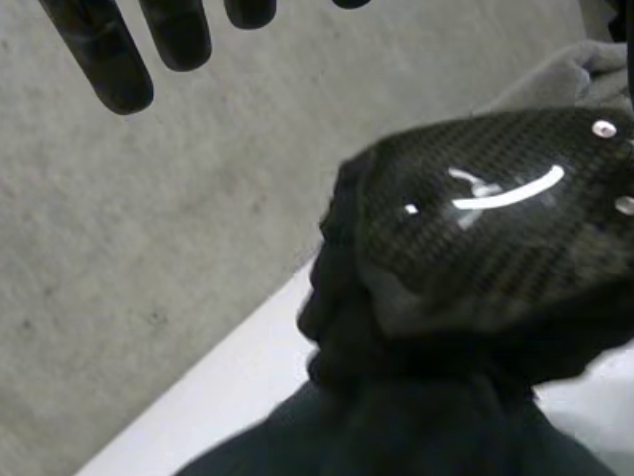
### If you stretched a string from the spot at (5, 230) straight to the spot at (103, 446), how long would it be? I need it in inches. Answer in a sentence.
The vector from the spot at (5, 230) to the spot at (103, 446) has a length of 9.7 inches.

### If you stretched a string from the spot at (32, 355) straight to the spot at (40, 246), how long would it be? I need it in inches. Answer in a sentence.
The vector from the spot at (32, 355) to the spot at (40, 246) has a length of 4.4 inches.

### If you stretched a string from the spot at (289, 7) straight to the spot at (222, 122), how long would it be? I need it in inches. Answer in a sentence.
The vector from the spot at (289, 7) to the spot at (222, 122) has a length of 9.0 inches.

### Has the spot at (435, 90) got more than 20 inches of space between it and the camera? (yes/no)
Yes

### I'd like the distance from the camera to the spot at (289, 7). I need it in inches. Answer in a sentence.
The picture puts the spot at (289, 7) at a depth of 36.9 inches.

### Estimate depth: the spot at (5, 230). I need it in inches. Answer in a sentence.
In this image, the depth of the spot at (5, 230) is roughly 25.9 inches.

